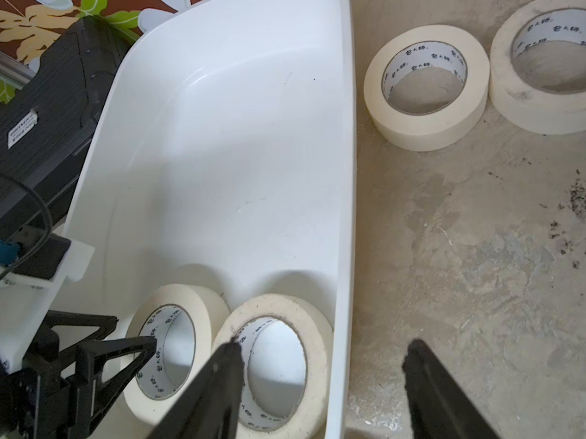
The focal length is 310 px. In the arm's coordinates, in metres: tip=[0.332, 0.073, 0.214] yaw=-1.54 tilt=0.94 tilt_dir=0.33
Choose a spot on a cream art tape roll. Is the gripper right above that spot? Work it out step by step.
Cream art tape roll: at (270, 435)
Spot straight below the gripper: (409, 341)
Error right in the image ~ -0.106 m
Error up in the image ~ -0.063 m
Image right, in the arm's axes = (cos(yaw), sin(yaw)) = (cos(-1.54), sin(-1.54)) = (0.031, -1.000)
Image up, in the arm's axes = (-sin(yaw), cos(yaw)) = (1.000, 0.031)
Move = error right * image right + error up * image up = -0.106 * (0.031, -1.000) + (-0.063) * (1.000, 0.031) = (-0.066, 0.104) m
New position = tip + move = (0.332, 0.073) + (-0.066, 0.104) = (0.266, 0.177) m
Distance to move = sqrt((-0.066)**2 + 0.104**2) = 0.123 m
Lined up (within 0.02 m)? 0.123 >= 0.02, so no
